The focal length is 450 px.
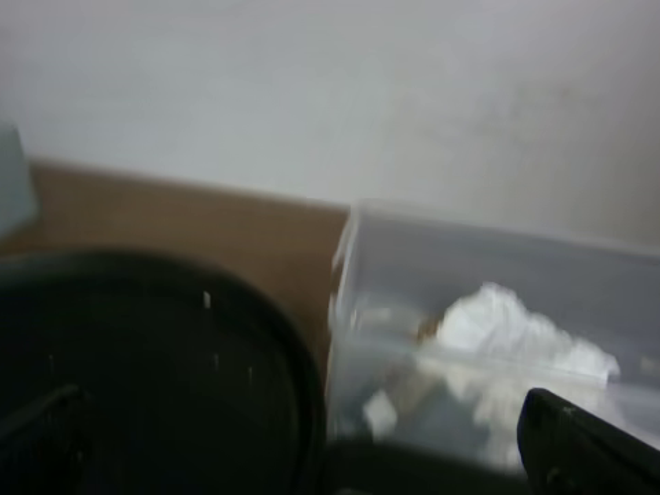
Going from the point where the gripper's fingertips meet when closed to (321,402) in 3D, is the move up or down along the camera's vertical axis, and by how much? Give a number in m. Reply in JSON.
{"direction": "down", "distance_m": 0.067}

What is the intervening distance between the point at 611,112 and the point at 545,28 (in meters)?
0.13

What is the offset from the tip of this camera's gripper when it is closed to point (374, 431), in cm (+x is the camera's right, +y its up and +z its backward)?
(3.2, -7.2, -16.6)

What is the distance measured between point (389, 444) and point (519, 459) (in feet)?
0.27

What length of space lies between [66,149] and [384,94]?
0.47m

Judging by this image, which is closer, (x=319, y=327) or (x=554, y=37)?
(x=319, y=327)

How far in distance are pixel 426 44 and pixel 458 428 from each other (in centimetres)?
42.1

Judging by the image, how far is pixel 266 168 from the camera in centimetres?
61.7

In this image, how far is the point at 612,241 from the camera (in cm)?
61.1

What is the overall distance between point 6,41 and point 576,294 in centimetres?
74.7

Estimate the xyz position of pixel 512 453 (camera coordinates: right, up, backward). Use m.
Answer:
(0.108, -0.123, -0.272)

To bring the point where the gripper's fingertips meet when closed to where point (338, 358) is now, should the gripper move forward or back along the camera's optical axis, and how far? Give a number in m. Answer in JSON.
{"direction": "forward", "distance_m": 0.139}

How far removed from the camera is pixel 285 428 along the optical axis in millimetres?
291

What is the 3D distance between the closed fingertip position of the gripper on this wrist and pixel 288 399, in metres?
0.23

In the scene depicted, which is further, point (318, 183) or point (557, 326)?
point (318, 183)

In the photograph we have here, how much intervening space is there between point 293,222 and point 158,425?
0.33 m

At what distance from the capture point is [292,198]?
0.63 m

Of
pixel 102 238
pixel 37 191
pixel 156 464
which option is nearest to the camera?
pixel 156 464

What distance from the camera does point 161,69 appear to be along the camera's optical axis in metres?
0.57

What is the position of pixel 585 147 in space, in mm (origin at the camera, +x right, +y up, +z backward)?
(310, 122, -560)

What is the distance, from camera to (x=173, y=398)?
0.30 meters

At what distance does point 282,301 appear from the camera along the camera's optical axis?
42.1cm

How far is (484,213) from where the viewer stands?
2.011ft

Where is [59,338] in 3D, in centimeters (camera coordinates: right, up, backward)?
(-20.9, -7.1, -33.0)

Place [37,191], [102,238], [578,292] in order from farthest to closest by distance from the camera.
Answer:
1. [37,191]
2. [102,238]
3. [578,292]

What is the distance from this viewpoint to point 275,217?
1.886 feet

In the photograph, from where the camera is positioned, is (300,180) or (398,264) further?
(300,180)
